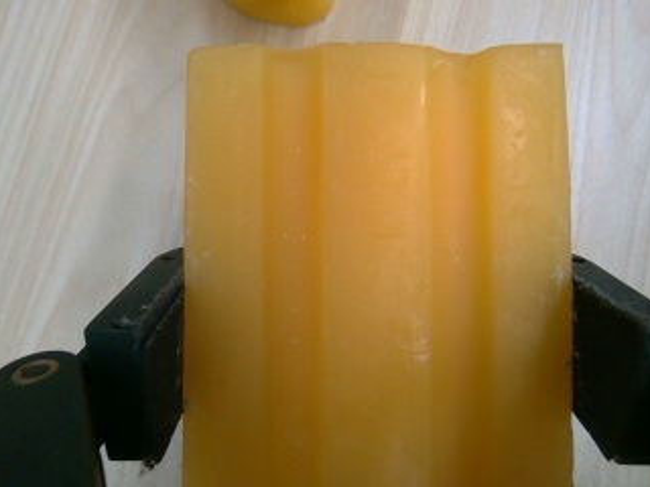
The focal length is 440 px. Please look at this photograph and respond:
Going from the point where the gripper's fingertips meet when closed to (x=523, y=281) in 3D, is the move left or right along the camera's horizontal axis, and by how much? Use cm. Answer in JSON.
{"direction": "right", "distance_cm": 2.4}

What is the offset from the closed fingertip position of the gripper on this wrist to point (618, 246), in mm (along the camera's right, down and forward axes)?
(95, -6, 43)

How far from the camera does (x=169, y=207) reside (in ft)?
0.55

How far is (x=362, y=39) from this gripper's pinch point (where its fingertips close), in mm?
105

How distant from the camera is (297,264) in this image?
7.5 cm

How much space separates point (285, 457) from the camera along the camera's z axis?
0.07m

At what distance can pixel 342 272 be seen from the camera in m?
0.07

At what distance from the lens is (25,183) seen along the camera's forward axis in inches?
6.78

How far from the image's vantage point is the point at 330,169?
0.07m

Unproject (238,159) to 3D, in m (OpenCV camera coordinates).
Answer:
(-0.015, -0.015, 0.077)

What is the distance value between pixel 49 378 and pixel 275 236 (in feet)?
0.13

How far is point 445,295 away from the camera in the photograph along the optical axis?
0.07 meters

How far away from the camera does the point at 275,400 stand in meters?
0.07

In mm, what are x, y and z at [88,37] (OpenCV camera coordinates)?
(-96, -84, 179)

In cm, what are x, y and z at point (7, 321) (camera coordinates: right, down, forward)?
(-12.0, 2.9, 16.6)

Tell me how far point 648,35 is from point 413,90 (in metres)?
0.15

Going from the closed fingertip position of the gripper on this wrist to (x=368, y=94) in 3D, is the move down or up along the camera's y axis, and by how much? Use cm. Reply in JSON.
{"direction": "up", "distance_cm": 3.3}

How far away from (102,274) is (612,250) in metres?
0.19

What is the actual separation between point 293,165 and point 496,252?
38mm

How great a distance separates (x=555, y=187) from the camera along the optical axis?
0.247ft

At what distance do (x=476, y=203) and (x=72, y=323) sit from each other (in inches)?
6.05

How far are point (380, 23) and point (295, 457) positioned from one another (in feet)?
0.53

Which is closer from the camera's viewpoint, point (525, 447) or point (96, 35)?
point (525, 447)

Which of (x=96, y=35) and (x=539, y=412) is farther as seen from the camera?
(x=96, y=35)

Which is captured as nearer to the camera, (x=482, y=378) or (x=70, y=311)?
(x=482, y=378)
